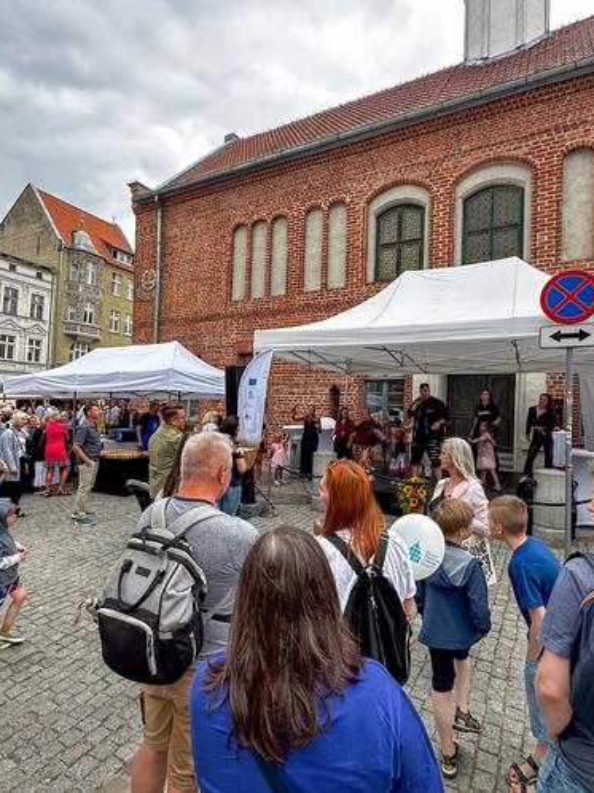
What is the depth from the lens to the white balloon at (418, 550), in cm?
237.9
